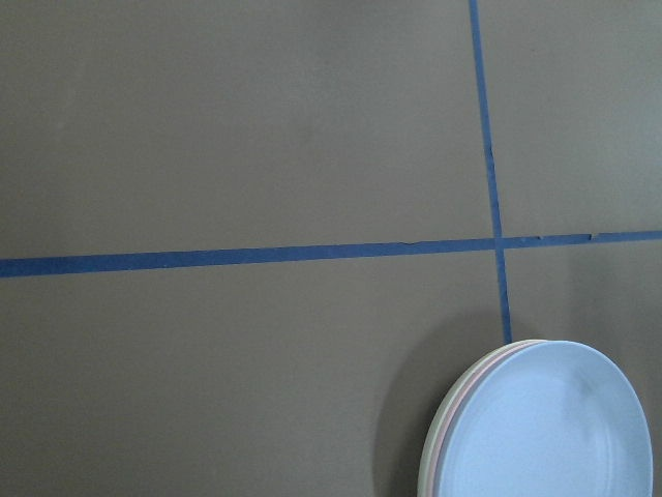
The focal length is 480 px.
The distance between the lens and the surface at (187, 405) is 30.0 centimetres.
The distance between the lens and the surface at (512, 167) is 43.7 centimetres.
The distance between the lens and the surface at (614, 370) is 41.5 centimetres.
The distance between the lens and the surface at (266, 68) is 33.9 centimetres.
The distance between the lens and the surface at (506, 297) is 42.2 centimetres.
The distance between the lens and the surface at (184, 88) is 31.3 centimetres.
